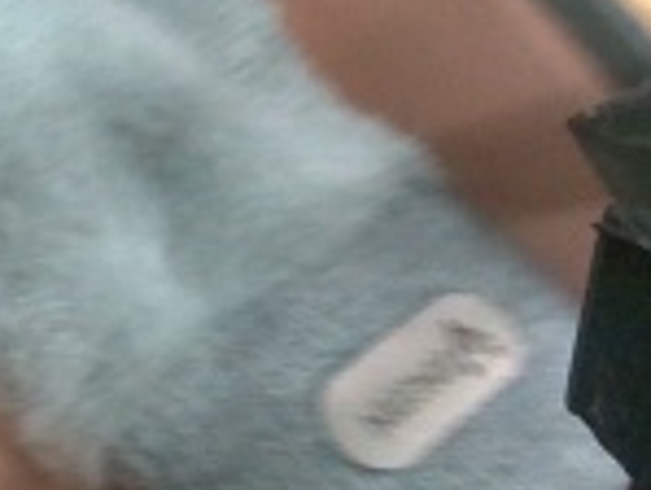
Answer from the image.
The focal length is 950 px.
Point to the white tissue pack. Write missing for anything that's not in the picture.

missing

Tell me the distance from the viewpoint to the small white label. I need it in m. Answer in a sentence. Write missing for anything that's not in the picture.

Seen from the camera, the small white label lies at a depth of 0.148 m.

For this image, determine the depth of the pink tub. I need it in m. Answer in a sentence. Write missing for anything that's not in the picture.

missing

